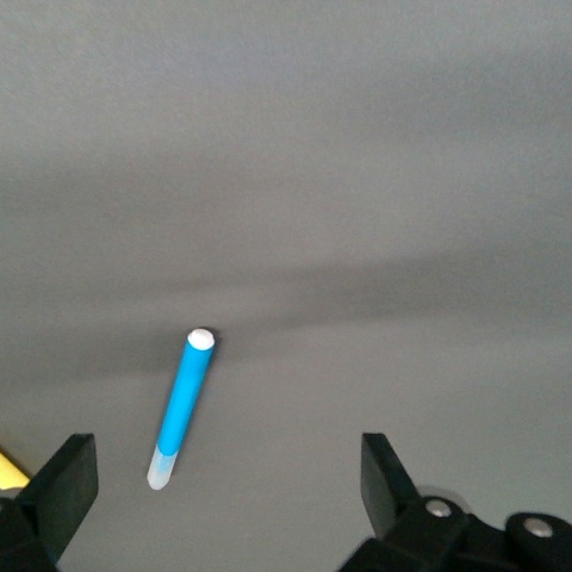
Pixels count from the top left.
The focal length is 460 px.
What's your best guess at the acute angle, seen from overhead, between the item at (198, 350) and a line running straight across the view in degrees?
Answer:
71°
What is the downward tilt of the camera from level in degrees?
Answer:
62°
